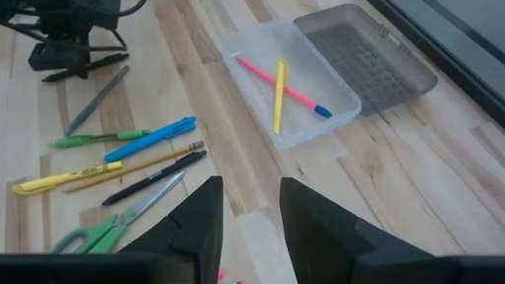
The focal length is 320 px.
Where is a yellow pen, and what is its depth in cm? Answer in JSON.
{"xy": [37, 186], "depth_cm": 40.2}
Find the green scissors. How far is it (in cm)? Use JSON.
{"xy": [102, 236], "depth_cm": 36.7}
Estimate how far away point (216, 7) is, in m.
0.620
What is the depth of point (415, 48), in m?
0.543
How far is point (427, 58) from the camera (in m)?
0.529
